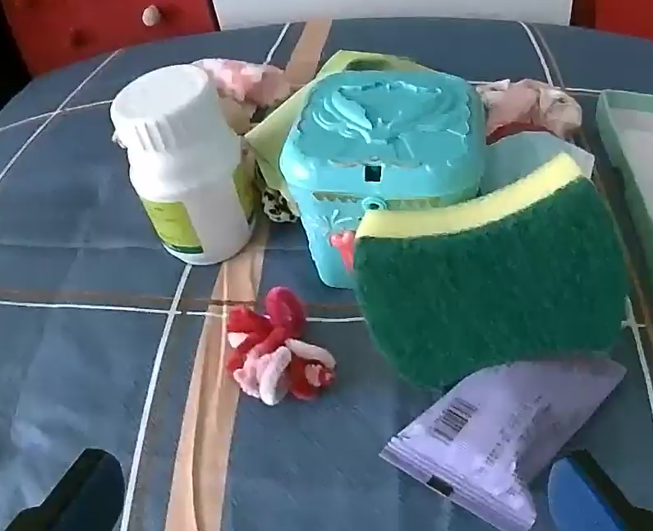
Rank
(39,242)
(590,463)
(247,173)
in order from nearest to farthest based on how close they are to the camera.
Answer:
1. (590,463)
2. (247,173)
3. (39,242)

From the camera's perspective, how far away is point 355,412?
20.9 cm

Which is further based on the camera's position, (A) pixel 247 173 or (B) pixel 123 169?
(B) pixel 123 169

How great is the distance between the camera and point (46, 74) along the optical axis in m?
0.532

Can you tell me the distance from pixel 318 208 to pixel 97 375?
0.466 feet

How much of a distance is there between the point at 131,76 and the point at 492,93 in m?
0.342

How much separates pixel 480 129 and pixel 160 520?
0.213 meters

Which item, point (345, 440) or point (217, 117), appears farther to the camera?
point (217, 117)

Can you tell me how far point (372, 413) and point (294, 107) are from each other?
0.557ft

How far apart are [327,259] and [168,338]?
3.55 inches

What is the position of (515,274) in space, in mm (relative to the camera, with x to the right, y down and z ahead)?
(64, 2, 164)

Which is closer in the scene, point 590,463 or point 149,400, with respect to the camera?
point 590,463

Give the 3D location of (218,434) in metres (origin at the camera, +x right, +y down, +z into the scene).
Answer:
(-0.048, 0.073, 0.210)

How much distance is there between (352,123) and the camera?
0.200 meters

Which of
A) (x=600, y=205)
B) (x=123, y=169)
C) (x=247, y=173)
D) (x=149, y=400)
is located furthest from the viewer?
(x=123, y=169)

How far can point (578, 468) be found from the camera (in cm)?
8.6

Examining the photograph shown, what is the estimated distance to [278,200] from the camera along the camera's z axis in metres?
0.277

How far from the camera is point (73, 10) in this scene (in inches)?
21.08

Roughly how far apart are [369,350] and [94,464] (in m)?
0.156

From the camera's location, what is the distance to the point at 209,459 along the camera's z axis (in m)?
0.202

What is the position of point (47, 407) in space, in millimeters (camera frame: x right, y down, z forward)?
(-146, 71, 227)

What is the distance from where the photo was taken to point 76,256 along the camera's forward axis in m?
0.295

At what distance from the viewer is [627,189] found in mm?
249
